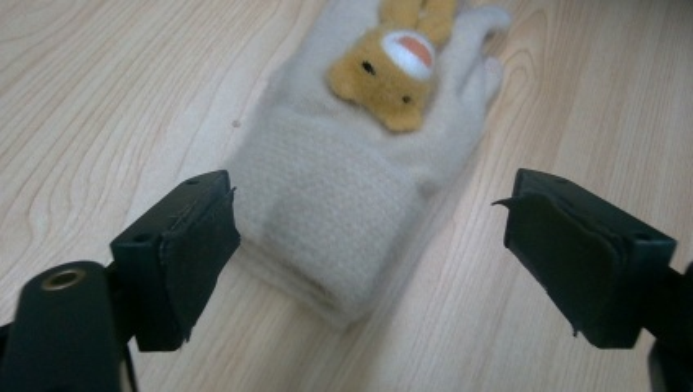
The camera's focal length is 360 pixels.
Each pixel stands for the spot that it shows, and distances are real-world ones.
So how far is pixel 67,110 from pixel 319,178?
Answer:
13cm
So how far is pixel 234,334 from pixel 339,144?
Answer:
9cm
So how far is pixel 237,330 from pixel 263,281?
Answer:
2cm
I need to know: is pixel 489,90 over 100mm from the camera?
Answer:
Yes
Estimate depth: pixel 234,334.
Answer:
14cm
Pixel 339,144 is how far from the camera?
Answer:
14cm
